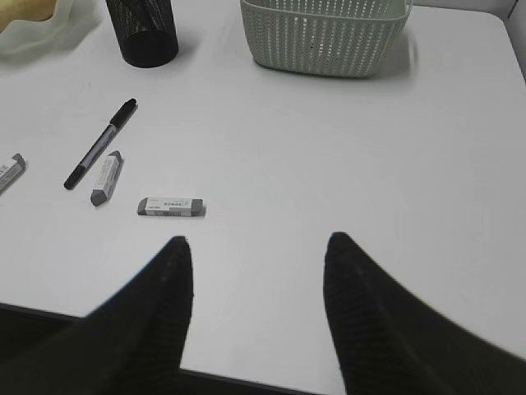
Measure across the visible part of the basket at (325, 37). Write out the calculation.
Physical span ~ 17.3 cm
Edges: (246, 38), (395, 38)
Apparent span = 395 - 246 = 149 px
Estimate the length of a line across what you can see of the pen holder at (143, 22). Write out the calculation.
Physical span ~ 7.1 cm
Edges: (117, 36), (174, 25)
Apparent span = sqrt((174 - 117)**2 + (36 - 25)**2) = 58 px
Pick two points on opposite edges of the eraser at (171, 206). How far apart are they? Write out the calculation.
Physical span ~ 6.2 cm
Edges: (138, 206), (202, 207)
Apparent span = sqrt((202 - 138)**2 + (207 - 206)**2) = 64 px
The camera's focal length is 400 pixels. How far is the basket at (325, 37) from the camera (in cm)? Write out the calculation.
Distance from the camera = focal length * physical span / apparent span = 400 * 17.3 / 149 = 46.4 cm
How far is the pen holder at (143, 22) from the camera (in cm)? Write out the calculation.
Distance from the camera = focal length * physical span / apparent span = 400 * 7.1 / 58 = 49.0 cm
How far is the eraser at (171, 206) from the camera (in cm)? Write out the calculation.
Distance from the camera = focal length * physical span / apparent span = 400 * 6.2 / 64 = 38.8 cm
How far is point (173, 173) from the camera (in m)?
0.414
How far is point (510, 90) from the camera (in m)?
0.487
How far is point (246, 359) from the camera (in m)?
0.306
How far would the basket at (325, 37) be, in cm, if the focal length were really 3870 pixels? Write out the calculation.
Distance from the camera = focal length * physical span / apparent span = 3870 * 17.3 / 149 = 449.3 cm
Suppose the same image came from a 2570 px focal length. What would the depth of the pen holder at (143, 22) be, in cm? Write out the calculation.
Distance from the camera = focal length * physical span / apparent span = 2570 * 7.1 / 58 = 314.6 cm
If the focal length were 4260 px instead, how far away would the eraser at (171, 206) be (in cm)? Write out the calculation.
Distance from the camera = focal length * physical span / apparent span = 4260 * 6.2 / 64 = 412.7 cm
